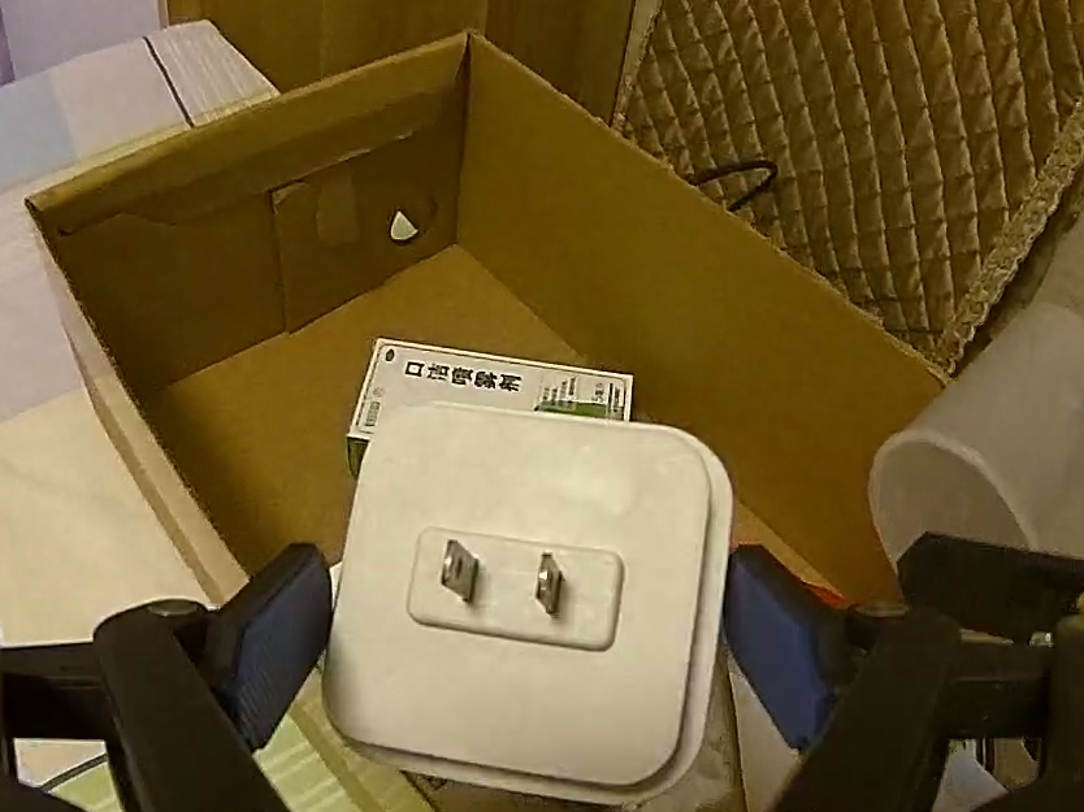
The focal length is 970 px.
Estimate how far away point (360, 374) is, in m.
0.44
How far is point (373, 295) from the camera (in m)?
0.48
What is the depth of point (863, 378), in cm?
33.9
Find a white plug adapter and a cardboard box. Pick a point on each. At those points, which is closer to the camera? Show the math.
White plug adapter: pixel (533, 569), depth ≈ 12.0 cm
Cardboard box: pixel (229, 265), depth ≈ 40.3 cm
Compare the depths: 12.0 < 40.3
Closer to the camera: white plug adapter
